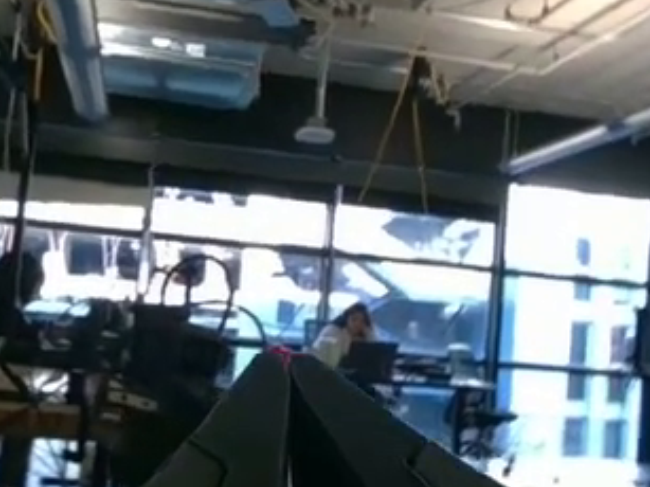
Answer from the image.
Estimate the camera's range to the point at (75, 259). 4.38 meters
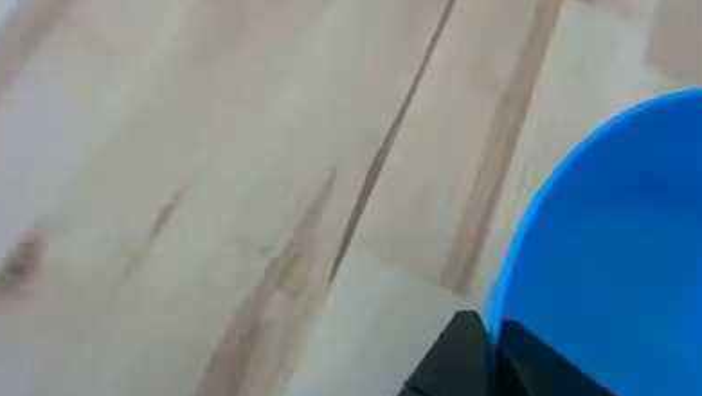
Estimate the camera's range to the point at (591, 306). 0.13 meters
